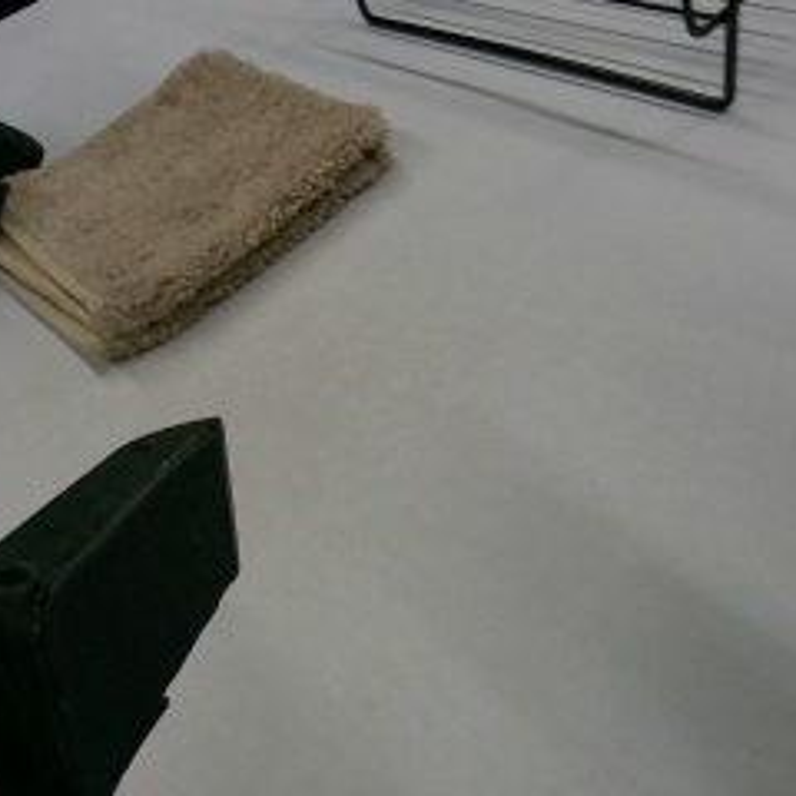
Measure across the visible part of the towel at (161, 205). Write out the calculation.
Actual size ≈ 12.9 cm
Endpoints: (31, 305), (313, 90)
Apparent size = √((313 - 31)² + (305 - 90)²) = 355 px
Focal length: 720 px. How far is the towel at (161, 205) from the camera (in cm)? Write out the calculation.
Depth = focal length × actual size / apparent size = 720 × 12.9 / 355 = 26.2 cm
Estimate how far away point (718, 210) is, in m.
0.215
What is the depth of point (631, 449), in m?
0.172
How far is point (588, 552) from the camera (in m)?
0.158
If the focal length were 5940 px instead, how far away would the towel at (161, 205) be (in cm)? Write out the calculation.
Depth = focal length × actual size / apparent size = 5940 × 12.9 / 355 = 215.8 cm
